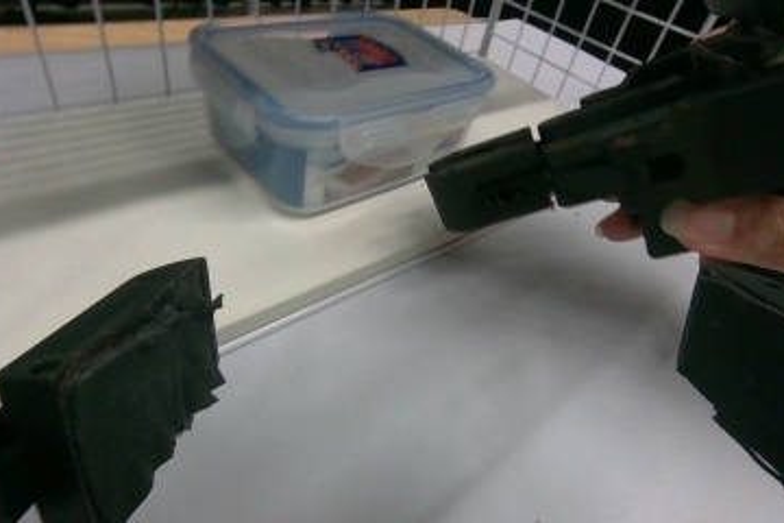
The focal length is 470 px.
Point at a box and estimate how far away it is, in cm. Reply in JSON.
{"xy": [347, 96], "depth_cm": 18.3}
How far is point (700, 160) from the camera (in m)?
0.125
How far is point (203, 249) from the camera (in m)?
0.180
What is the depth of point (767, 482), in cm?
17.2
